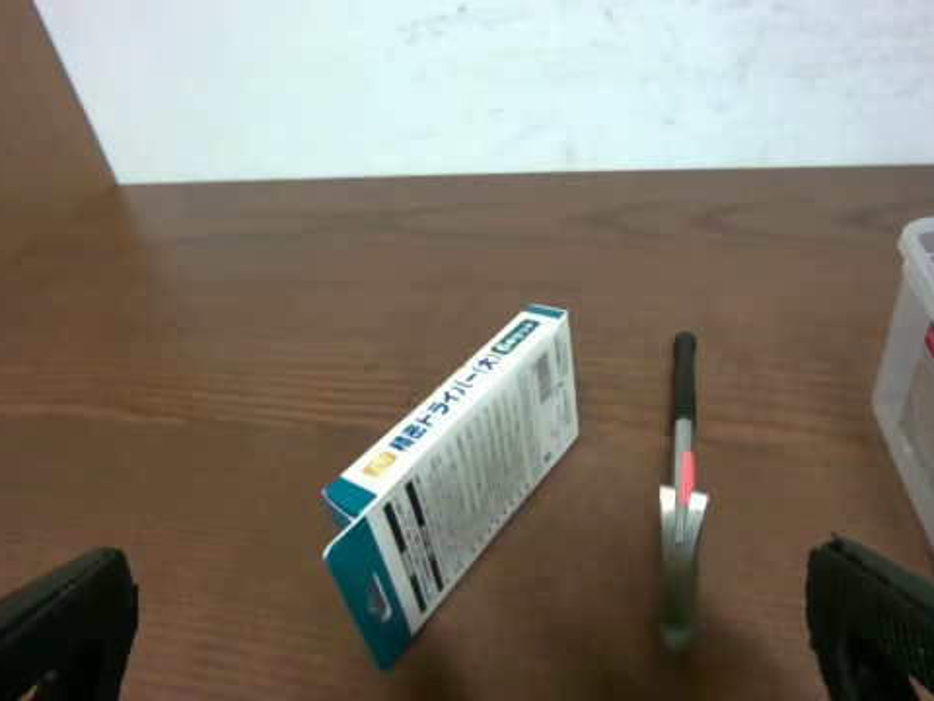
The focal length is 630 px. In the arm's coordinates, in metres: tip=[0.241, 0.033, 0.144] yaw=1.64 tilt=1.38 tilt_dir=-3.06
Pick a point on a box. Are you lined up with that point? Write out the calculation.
Box: pixel (425, 497)
Spot straight below the gripper: below the picture
Gap right in the picture ≈ -0.031 m
Gap up in the picture ≈ 0.096 m
Picture right, in the arm's axes = (cos(yaw), sin(yaw)) = (cos(1.64), sin(1.64)) = (-0.069, 0.998)
Picture up, in the arm's axes = (-sin(yaw), cos(yaw)) = (-0.998, -0.069)
Move = gap right * picture right + gap up * picture up = -0.031 * (-0.069, 0.998) + 0.096 * (-0.998, -0.069) = (-0.094, -0.038) m
New position = tip + move = (0.241, 0.033) + (-0.094, -0.038) = (0.147, -0.005) m
Distance to move = sqrt((-0.094)^2 + (-0.038)^2) = 0.101 m
Lined up (within 0.02 m)? 0.101 >= 0.02, so no
